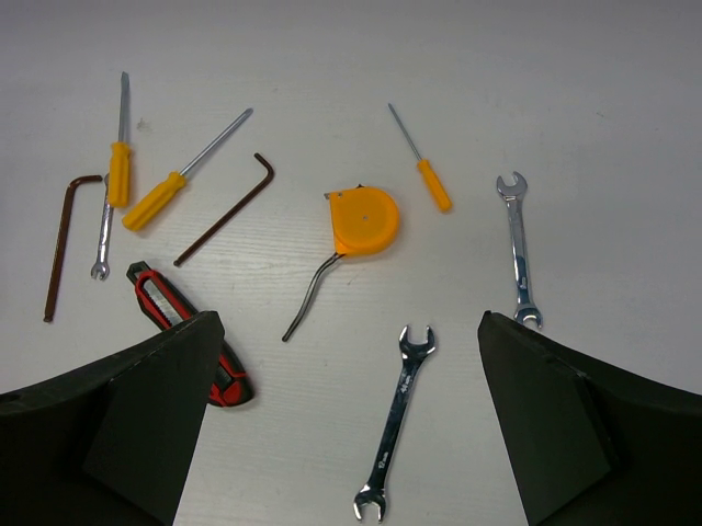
Question: tool tip to the silver wrench, distance please
Give it in millimetres. No need to be exact. Return JSON.
Answer: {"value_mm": 205}

Question: Please estimate how far the utility knife lies ahead of the gripper tips along its pointing axis. Give it in millimetres. No need to be exact. Return JSON.
Answer: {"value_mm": 128}

Question: Please report the left/right offset of the utility knife from the gripper. Give it in millimetres. No need to be exact. Return JSON. Count right as positive.
Answer: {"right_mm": -153}

